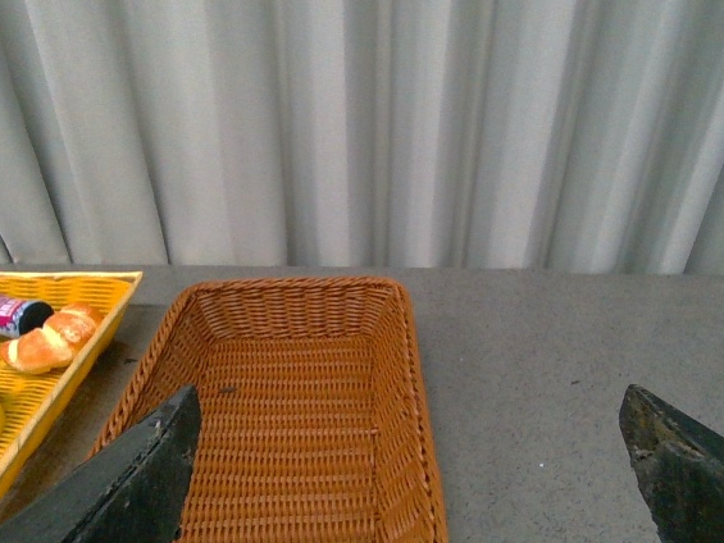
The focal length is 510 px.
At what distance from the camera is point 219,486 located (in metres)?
0.388

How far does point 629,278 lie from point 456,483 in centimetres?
45.9

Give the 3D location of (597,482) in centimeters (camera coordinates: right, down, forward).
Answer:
(19.2, 17.2, 41.0)

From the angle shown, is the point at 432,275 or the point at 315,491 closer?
the point at 315,491

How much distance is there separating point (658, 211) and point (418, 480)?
0.567 meters

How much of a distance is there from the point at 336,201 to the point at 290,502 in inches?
16.39

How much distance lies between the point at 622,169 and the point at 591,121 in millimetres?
74

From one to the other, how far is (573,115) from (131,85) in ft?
1.829

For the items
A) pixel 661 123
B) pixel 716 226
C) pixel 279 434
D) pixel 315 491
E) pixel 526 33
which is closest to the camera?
pixel 315 491

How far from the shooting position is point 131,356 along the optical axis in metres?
0.552

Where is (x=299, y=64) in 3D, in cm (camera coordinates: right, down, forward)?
(-7.6, -25.0, 62.0)

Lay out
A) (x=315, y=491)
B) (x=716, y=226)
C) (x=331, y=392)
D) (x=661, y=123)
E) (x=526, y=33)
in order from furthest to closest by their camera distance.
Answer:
(x=716, y=226)
(x=661, y=123)
(x=526, y=33)
(x=331, y=392)
(x=315, y=491)

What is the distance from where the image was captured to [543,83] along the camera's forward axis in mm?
609

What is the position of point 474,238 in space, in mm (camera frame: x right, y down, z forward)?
(164, -47, 748)

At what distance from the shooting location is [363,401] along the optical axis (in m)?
0.471

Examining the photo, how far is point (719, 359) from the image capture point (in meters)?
0.550

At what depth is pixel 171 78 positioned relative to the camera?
0.615 metres

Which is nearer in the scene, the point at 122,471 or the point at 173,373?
the point at 122,471

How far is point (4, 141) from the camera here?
63.1cm

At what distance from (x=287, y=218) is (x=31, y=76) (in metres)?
0.355

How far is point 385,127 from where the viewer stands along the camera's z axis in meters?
0.675

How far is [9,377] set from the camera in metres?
0.511

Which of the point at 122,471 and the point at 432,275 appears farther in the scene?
the point at 432,275
